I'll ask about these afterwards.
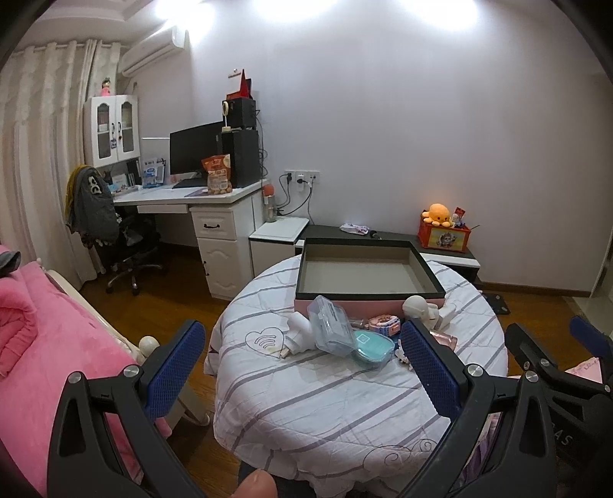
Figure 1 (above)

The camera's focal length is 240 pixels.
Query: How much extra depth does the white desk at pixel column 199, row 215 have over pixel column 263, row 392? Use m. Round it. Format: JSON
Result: {"estimate_m": 1.02}
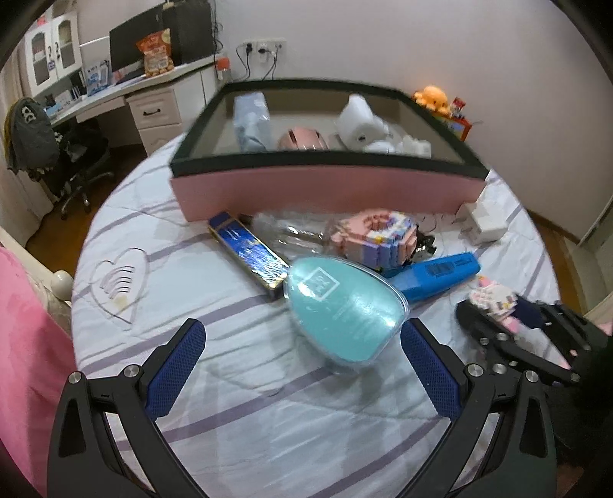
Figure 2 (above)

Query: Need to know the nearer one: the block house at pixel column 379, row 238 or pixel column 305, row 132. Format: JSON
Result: {"estimate": "block house at pixel column 379, row 238"}
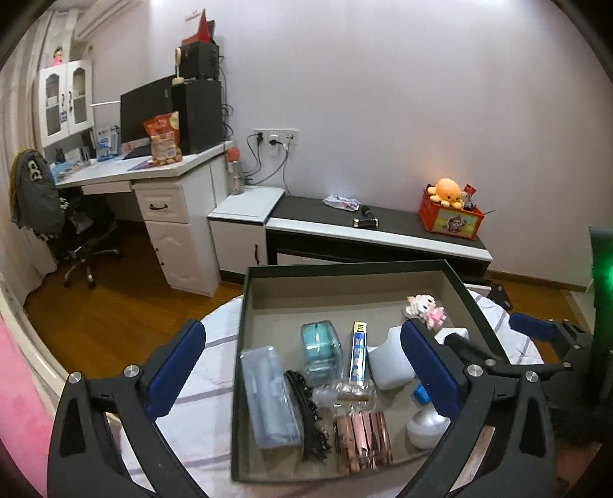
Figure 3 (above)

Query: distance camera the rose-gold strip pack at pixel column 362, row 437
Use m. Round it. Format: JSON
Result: {"estimate_m": 0.14}
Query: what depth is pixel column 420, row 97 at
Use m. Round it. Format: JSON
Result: {"estimate_m": 0.90}
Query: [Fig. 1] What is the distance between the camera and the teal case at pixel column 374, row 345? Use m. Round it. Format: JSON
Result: {"estimate_m": 0.32}
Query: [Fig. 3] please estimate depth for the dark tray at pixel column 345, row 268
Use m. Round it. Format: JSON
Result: {"estimate_m": 0.29}
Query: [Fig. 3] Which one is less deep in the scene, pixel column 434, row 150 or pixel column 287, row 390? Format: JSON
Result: {"estimate": "pixel column 287, row 390"}
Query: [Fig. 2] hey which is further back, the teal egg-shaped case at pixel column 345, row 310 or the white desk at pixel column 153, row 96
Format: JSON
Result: {"estimate": "white desk"}
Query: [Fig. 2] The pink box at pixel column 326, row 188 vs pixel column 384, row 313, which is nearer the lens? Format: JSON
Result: {"estimate": "pixel column 384, row 313"}
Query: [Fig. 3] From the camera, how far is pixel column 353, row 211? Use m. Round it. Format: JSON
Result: {"estimate_m": 1.21}
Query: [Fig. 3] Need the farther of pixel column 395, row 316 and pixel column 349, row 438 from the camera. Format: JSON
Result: {"estimate": "pixel column 395, row 316"}
